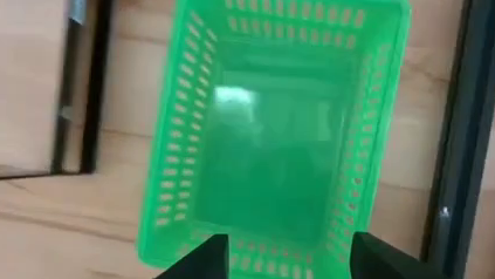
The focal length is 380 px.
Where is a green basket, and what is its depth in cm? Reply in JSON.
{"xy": [288, 46], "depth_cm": 24.4}
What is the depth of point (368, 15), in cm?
19.9
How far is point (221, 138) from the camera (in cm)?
25.2
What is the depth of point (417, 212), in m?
0.244
